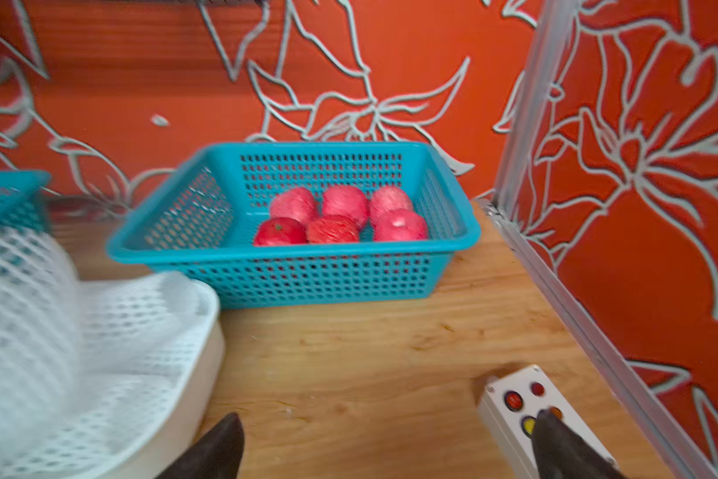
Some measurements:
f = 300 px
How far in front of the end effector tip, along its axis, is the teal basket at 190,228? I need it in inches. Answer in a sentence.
The approach-axis offset between the TCP and the teal basket at 190,228 is 11.0 inches.
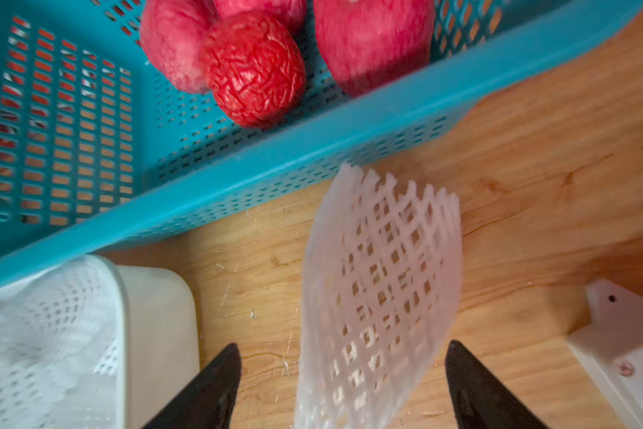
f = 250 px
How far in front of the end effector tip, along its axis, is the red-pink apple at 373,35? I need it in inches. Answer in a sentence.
The approach-axis offset between the TCP and the red-pink apple at 373,35 is 3.4 inches.
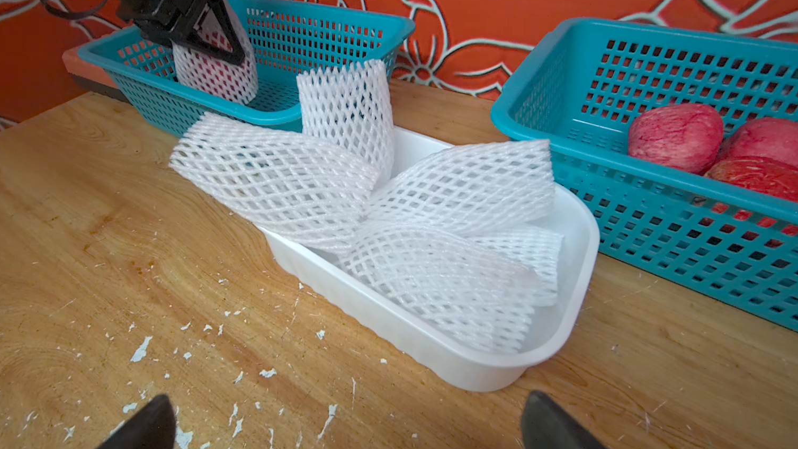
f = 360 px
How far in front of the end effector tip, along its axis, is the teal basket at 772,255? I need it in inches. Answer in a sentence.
The approach-axis offset between the TCP and the teal basket at 772,255 is 4.9 inches.
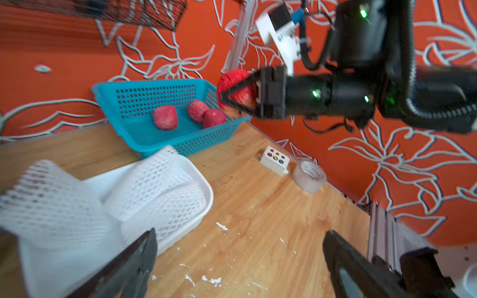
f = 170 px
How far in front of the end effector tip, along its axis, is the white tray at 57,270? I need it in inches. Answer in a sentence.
The approach-axis offset between the TCP and the white tray at 57,270 is 2.7 inches.
